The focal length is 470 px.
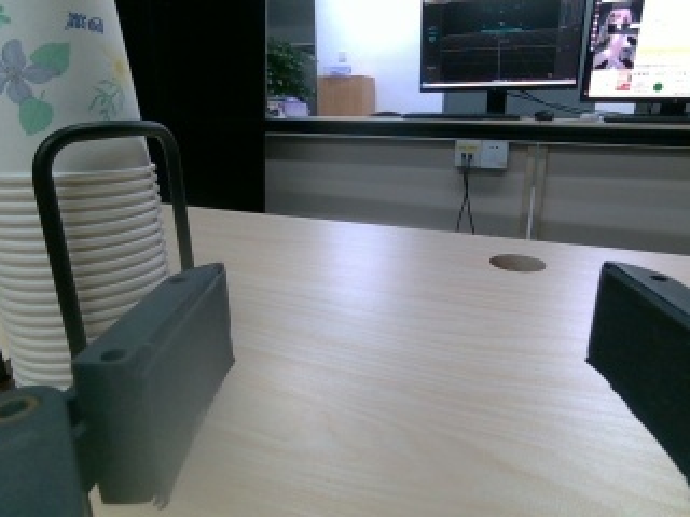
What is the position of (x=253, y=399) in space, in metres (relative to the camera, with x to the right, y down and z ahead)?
(-0.044, 0.069, 0.231)

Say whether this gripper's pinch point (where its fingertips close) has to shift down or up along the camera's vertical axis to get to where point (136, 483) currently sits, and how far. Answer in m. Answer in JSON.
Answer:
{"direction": "down", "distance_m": 0.026}

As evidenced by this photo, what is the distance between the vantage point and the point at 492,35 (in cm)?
172.2

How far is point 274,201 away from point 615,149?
122.6 centimetres

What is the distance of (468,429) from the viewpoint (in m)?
0.203

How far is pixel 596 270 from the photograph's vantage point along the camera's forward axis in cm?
39.9

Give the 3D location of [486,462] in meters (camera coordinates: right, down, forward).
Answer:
(0.057, 0.081, 0.184)

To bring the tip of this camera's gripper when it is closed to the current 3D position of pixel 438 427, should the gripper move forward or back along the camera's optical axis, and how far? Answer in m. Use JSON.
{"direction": "forward", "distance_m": 0.093}

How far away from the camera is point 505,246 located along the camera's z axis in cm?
46.8

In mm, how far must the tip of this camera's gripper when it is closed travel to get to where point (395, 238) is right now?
391

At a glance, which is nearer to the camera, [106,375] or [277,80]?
[106,375]

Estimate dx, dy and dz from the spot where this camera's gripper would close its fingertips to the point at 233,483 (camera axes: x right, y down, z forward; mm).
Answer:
(-57, 79, 67)

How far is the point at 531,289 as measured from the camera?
0.359 m

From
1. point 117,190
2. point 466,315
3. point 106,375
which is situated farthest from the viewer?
point 466,315

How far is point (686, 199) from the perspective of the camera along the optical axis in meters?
1.300

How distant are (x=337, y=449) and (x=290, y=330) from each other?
11.6cm

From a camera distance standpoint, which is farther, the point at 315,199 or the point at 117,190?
the point at 315,199

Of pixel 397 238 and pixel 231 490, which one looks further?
pixel 397 238

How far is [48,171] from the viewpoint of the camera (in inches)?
6.80

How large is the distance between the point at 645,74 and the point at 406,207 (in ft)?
2.988

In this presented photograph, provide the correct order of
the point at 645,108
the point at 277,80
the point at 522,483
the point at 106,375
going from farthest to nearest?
the point at 277,80 → the point at 645,108 → the point at 522,483 → the point at 106,375

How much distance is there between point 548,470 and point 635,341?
0.390 ft

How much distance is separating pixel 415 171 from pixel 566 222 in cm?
52.7

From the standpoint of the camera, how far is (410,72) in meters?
4.016

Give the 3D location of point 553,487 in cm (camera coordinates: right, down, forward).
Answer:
(7.8, 8.5, 17.0)

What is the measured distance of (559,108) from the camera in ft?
5.647

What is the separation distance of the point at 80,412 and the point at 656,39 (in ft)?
6.217
